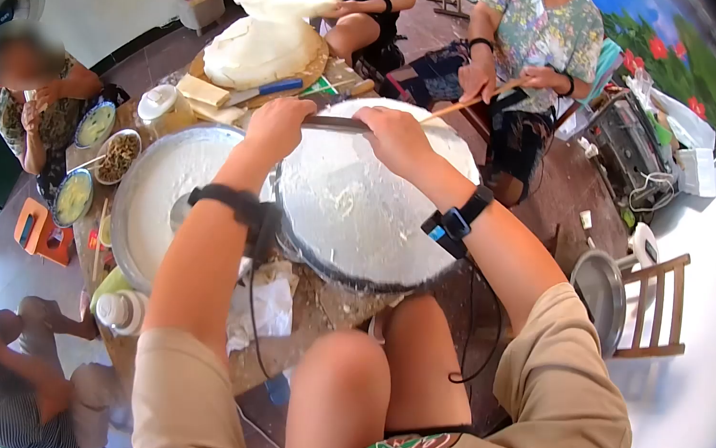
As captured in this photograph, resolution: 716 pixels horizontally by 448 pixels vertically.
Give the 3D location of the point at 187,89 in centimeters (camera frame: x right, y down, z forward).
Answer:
(-46.6, -38.6, 66.4)

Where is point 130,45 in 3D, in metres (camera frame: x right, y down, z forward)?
(-1.560, -1.308, 1.326)

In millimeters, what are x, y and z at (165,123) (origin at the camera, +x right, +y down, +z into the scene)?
(-433, -237, 539)

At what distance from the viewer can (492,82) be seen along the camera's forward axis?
53.7cm

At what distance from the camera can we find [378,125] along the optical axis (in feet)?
1.161

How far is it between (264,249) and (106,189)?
646 mm

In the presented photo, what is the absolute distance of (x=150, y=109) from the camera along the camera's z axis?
49.9 centimetres

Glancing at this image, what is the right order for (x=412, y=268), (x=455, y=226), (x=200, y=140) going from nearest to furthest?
(x=455, y=226), (x=412, y=268), (x=200, y=140)

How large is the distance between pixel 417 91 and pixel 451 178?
58.8cm

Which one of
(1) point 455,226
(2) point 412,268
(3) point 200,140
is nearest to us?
(1) point 455,226

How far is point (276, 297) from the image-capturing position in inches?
20.49

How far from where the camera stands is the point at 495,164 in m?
0.785

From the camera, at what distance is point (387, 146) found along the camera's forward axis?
0.358 m

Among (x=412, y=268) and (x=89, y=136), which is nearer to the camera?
(x=412, y=268)

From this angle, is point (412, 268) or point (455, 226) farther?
point (412, 268)

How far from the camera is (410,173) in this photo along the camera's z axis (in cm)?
36.1

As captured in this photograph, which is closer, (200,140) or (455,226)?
(455,226)

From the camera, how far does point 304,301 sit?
568mm

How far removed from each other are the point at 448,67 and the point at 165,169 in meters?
0.824

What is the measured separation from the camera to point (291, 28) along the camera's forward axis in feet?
2.303

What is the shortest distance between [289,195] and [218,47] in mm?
626

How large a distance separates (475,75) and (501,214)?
39.0cm

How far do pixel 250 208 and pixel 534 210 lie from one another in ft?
4.223
